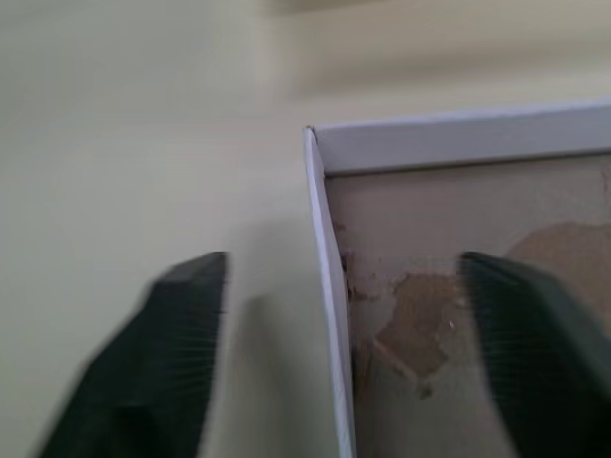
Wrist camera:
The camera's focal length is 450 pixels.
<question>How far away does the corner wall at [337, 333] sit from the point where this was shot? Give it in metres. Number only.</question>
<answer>0.096</answer>
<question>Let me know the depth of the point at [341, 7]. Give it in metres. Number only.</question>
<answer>0.183</answer>
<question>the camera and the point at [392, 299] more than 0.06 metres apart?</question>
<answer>yep</answer>
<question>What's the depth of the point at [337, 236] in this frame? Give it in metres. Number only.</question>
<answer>0.124</answer>
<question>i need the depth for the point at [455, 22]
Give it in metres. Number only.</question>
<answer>0.176</answer>
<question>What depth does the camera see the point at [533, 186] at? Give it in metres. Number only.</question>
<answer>0.130</answer>
